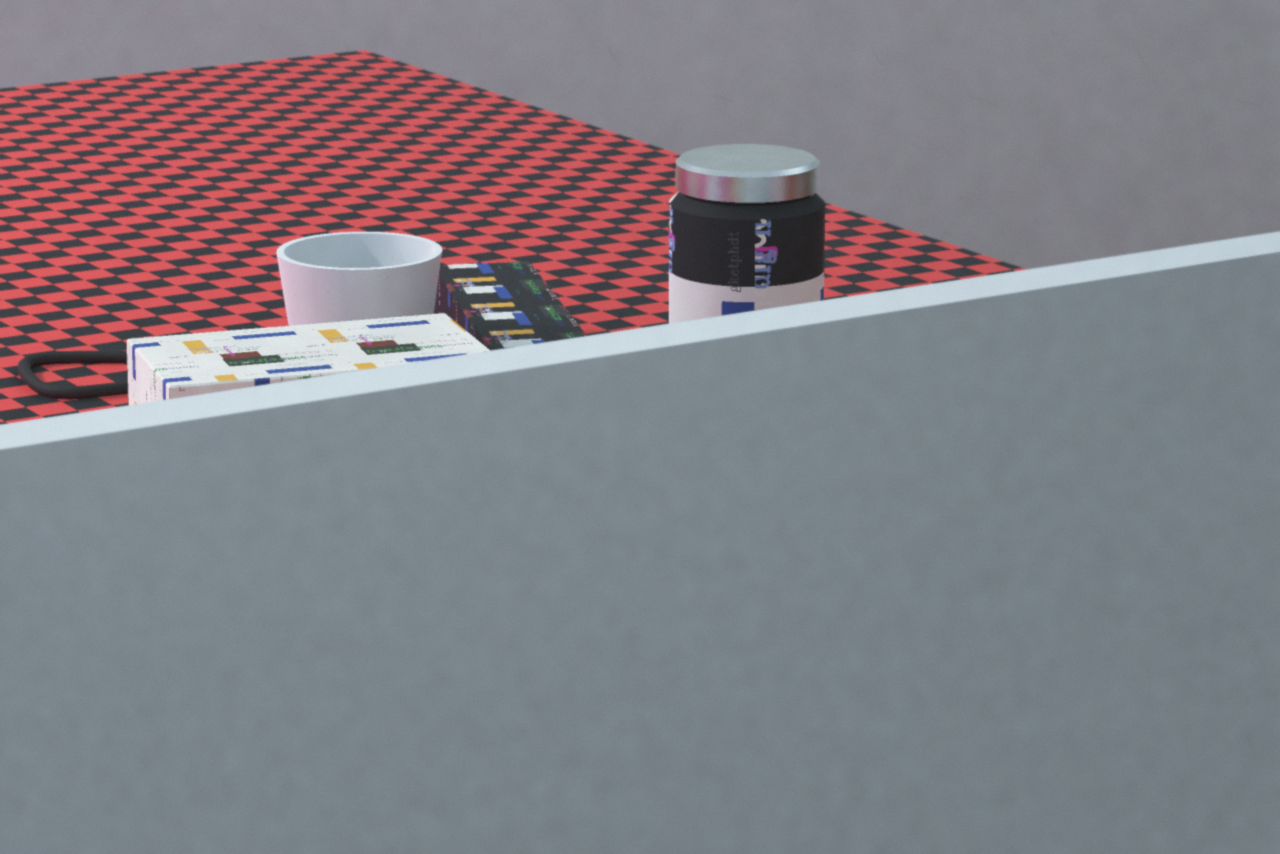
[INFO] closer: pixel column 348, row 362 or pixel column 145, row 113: Pixel column 348, row 362
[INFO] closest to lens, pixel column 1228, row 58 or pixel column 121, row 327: Pixel column 121, row 327
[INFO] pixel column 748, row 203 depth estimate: 1.70 meters
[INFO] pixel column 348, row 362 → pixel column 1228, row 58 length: 2.72 meters
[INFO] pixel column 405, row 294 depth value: 1.73 meters
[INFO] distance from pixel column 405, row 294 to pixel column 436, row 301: 0.18 meters
